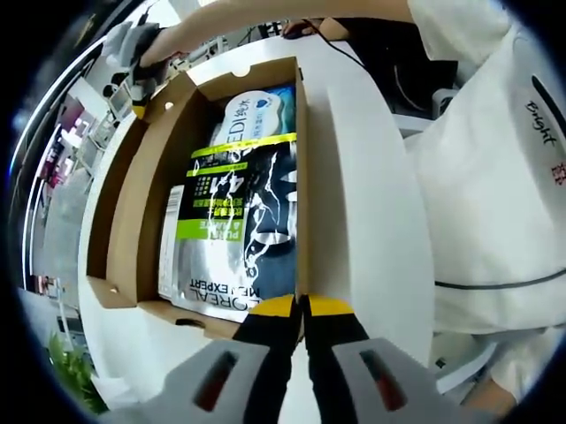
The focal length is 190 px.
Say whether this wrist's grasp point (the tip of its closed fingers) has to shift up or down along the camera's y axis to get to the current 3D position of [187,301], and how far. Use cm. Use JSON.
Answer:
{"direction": "down", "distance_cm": 2.6}

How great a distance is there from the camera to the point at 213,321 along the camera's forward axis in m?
0.12

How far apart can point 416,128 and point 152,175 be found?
46.1 centimetres

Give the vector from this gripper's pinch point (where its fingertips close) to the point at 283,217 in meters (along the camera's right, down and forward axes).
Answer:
(-0.007, -0.048, 0.015)

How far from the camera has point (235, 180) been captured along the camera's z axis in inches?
6.17

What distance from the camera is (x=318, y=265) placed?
187 mm

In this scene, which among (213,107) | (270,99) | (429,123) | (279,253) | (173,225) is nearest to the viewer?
(279,253)

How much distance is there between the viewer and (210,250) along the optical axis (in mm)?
141

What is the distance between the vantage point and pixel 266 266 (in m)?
0.13

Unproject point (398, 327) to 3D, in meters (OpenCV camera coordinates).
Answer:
(0.107, 0.117, 0.147)

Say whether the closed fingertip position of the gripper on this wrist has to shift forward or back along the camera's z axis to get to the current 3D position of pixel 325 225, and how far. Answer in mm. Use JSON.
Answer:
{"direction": "forward", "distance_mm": 74}

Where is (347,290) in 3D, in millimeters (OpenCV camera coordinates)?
(52, 76, 173)

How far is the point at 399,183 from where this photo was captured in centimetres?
19.4

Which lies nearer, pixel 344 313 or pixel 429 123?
pixel 344 313

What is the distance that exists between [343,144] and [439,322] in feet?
0.85

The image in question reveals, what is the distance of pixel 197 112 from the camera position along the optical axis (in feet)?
0.69

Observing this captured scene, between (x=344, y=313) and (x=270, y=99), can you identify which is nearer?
(x=344, y=313)

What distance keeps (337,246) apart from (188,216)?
151mm

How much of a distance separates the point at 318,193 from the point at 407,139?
0.18 meters

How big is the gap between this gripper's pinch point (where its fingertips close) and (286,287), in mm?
5

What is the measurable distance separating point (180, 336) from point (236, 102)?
1.090 ft

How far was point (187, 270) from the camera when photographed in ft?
0.46

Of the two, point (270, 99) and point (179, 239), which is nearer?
point (179, 239)

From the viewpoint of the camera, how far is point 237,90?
21.6 centimetres

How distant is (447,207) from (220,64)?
2.240ft

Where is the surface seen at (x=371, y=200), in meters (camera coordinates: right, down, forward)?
(0.084, -0.017, 0.195)

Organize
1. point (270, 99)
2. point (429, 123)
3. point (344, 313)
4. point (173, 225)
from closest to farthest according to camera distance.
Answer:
point (344, 313) < point (173, 225) < point (270, 99) < point (429, 123)
